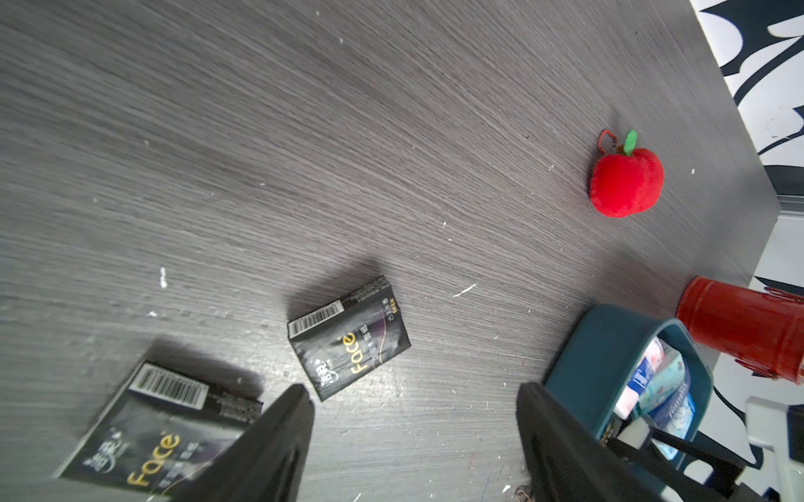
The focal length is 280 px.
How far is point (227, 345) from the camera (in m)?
0.15
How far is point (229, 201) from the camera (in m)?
0.14
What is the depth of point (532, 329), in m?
0.27
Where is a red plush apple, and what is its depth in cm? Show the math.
Pixel: (626, 183)
Edge pixels: (594, 168), (663, 181)
Span in pixels = sqrt((663 - 594)^2 + (181 - 168)^2) = 70 px
True span: about 6.2 cm
Depth = focal length * true span / span in pixels = 280 * 6.2 / 70 = 24.8 cm
